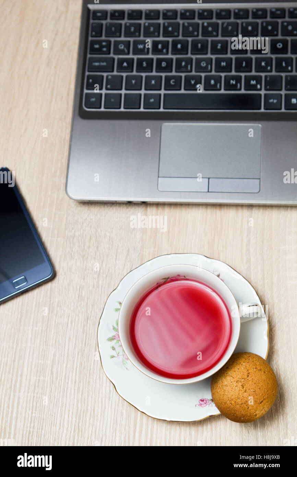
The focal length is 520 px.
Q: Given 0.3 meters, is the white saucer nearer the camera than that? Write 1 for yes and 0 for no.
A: 0
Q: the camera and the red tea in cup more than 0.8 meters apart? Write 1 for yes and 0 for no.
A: 0
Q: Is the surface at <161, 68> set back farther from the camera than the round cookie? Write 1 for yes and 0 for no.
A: 1
